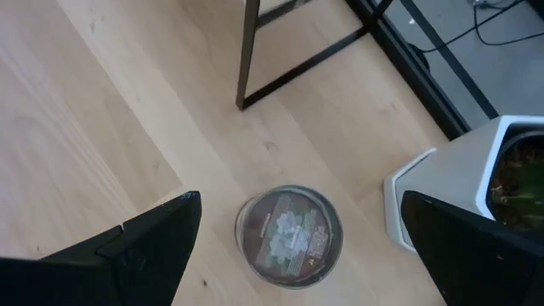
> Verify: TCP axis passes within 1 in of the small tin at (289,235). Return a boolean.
False
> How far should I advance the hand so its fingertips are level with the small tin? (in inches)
3.1
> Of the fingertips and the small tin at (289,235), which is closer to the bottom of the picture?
The small tin at (289,235)
